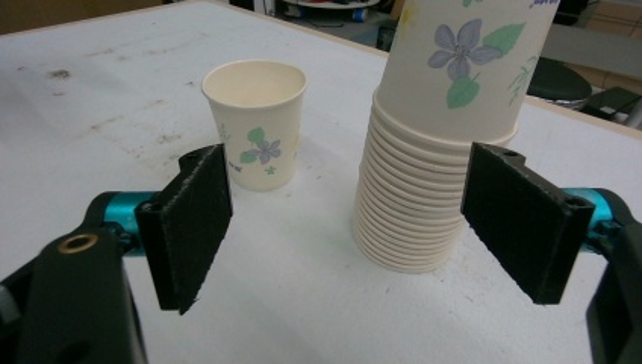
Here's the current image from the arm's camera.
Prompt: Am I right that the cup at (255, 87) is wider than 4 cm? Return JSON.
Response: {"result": true}

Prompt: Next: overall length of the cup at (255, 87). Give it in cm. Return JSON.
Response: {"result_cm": 9.9}

